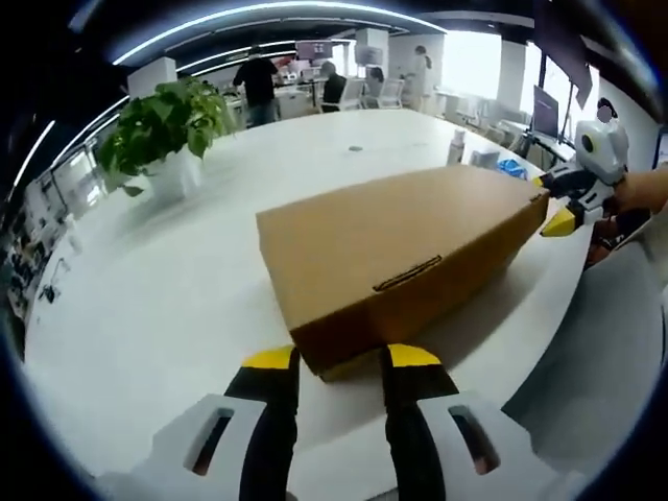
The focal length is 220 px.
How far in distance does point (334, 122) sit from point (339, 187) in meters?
0.56

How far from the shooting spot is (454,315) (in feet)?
0.70

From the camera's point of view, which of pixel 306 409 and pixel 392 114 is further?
pixel 392 114

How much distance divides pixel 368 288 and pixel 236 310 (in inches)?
7.82

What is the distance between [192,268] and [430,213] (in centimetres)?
31.8

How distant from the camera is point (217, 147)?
0.71 metres

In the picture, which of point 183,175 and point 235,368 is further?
point 183,175

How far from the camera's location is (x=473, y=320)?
207mm

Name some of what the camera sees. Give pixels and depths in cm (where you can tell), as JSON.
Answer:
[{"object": "brown cardboard shoe box", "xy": [397, 240], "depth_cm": 11.9}, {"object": "potted plant", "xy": [162, 126]}, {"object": "white round table", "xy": [157, 303], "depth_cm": 22.8}]

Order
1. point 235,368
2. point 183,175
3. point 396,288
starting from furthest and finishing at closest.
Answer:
point 183,175 > point 235,368 > point 396,288

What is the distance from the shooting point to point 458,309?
219 mm

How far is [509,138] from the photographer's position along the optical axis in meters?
1.69

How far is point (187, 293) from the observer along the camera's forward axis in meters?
0.24

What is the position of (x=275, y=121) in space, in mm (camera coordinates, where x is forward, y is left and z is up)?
(2470, 883, 1677)

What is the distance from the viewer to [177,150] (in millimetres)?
348

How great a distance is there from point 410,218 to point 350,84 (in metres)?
2.76

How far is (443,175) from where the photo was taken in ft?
0.69

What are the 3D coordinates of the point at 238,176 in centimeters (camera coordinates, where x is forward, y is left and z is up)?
(47.7, 25.3, 17.5)
